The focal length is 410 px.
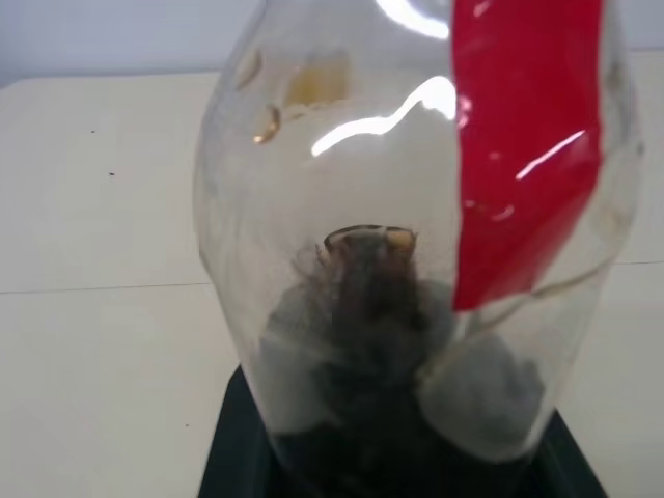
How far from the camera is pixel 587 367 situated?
6.22 inches

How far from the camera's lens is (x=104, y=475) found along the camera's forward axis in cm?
13.0

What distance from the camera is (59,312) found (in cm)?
19.1

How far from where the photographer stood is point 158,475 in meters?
0.130

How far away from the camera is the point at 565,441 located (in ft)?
0.219

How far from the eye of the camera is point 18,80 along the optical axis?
0.476m

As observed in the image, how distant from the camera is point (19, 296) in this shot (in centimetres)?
20.1

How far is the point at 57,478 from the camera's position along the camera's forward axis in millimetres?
130

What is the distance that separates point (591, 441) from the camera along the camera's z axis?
135mm
